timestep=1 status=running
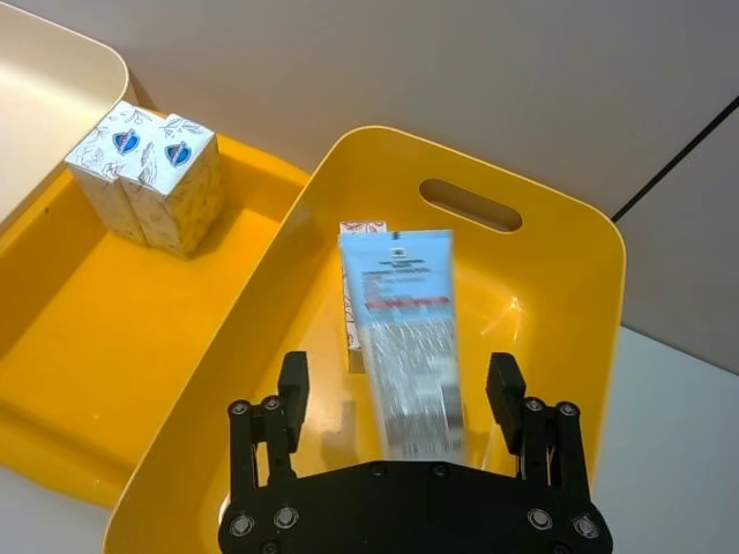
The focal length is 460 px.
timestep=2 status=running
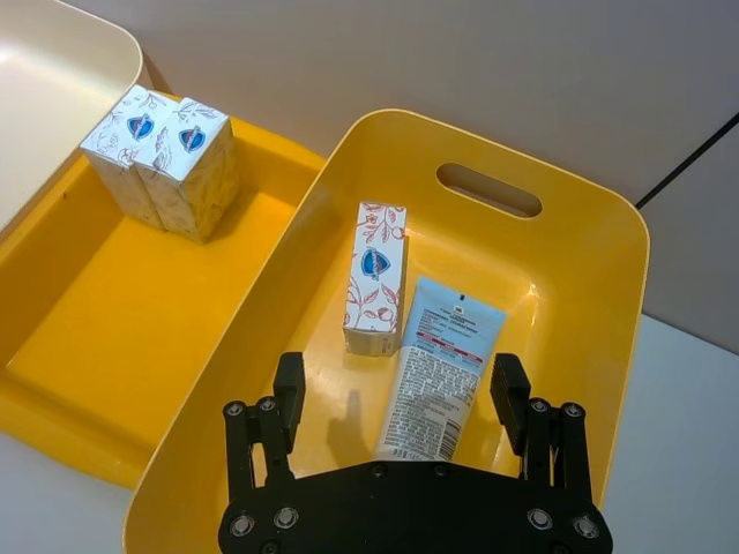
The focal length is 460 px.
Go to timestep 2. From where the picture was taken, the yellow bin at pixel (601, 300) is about 303 mm away.
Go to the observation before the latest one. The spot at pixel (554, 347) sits 328 mm from the camera.
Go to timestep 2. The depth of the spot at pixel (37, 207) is 303 mm.
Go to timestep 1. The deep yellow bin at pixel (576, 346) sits 298 mm from the camera.
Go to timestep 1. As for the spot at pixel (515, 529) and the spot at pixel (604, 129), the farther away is the spot at pixel (604, 129).
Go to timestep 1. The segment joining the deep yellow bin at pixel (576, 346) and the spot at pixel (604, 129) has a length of 137 mm.
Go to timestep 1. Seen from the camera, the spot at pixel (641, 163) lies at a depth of 261 mm.
